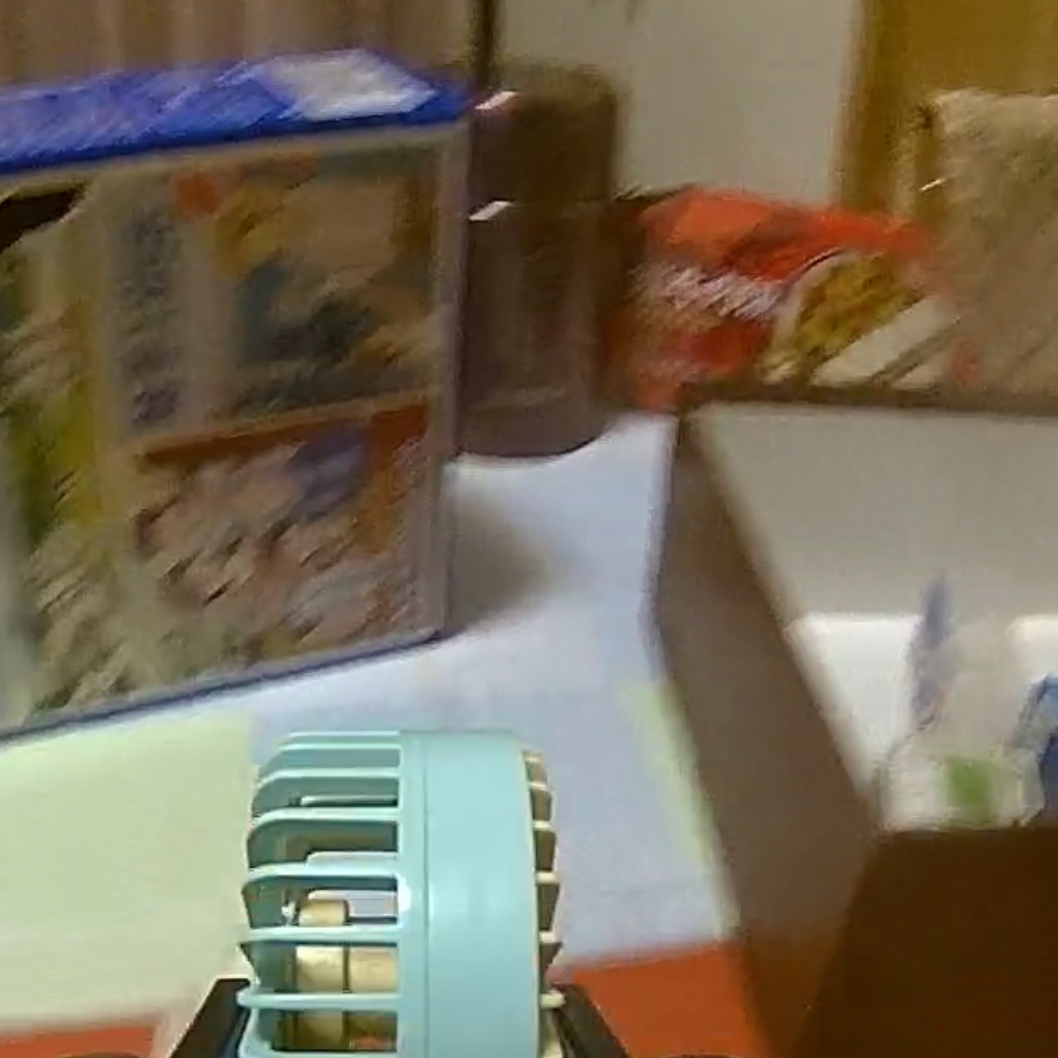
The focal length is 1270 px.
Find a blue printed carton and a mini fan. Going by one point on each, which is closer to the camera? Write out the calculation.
Blue printed carton: at (46, 402), depth ≈ 39.4 cm
Mini fan: at (404, 1036), depth ≈ 12.1 cm
Depths: 12.1 < 39.4
Closer to the camera: mini fan
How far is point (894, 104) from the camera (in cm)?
68.1
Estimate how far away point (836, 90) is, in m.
0.700
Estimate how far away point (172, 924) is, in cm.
41.1
